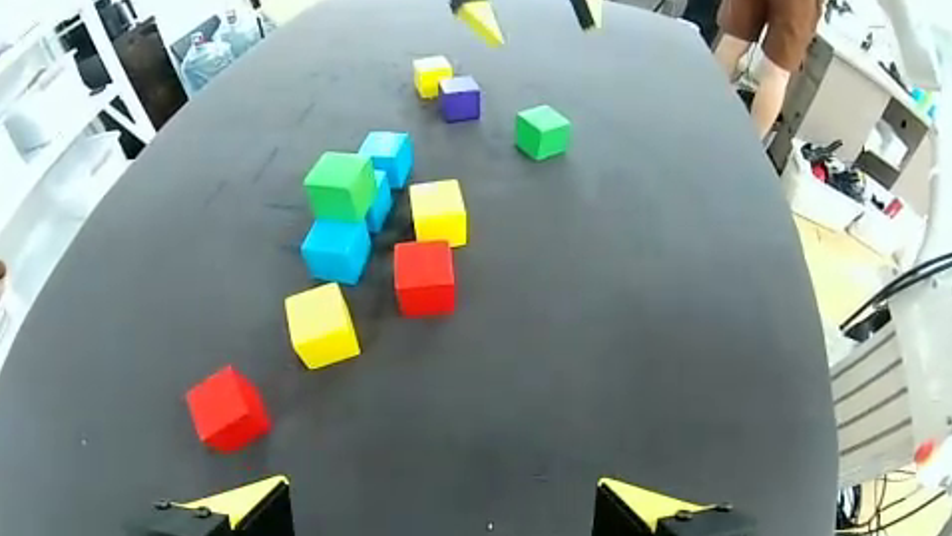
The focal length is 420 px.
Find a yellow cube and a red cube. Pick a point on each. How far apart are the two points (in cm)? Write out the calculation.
Yellow cube: at (323, 333), depth ≈ 20.4 cm
Red cube: at (230, 417), depth ≈ 18.4 cm
Gap across the image ≈ 6.1 cm
Depth gap = 20.4 - 18.4 = 2.0 cm
Distance = √(gap across the image² + depth gap²) = √(6.1² + 2.0²) = 6.4 cm
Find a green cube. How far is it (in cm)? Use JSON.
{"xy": [544, 128], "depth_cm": 27.5}
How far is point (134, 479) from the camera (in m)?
0.19
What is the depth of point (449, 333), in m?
0.23
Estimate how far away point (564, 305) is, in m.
0.24
